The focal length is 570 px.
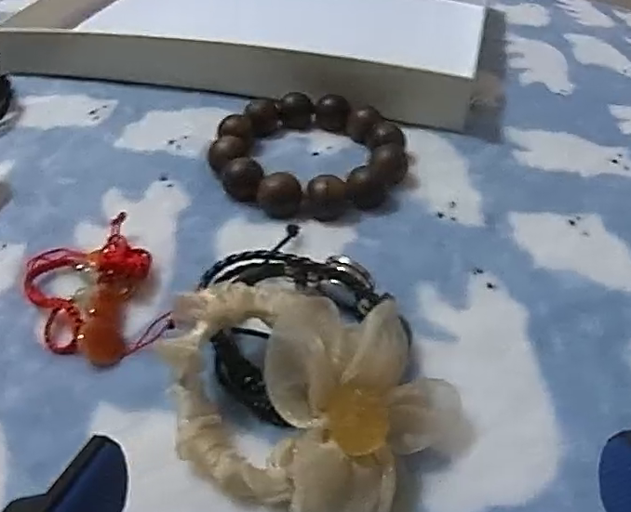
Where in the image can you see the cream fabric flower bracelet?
[308,412]

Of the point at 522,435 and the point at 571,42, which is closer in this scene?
the point at 522,435

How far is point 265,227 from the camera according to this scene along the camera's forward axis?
23.8cm

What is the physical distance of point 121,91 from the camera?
0.329 meters

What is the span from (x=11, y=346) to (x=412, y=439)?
145mm

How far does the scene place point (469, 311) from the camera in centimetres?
20.5

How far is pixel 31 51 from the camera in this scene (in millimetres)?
337

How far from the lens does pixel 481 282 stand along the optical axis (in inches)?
8.50

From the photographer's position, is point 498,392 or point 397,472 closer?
point 397,472

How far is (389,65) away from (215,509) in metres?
0.228

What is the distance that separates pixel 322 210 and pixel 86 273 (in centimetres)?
10.0

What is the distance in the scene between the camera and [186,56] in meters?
0.312

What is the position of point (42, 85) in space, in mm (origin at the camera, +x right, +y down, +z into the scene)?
(-183, -113, 340)

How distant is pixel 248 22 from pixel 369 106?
0.163m

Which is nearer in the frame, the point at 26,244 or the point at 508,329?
the point at 508,329

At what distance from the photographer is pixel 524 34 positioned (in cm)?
41.6

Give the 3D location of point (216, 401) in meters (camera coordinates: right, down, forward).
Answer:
(-0.032, 0.046, 0.176)

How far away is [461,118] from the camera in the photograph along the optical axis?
293 mm
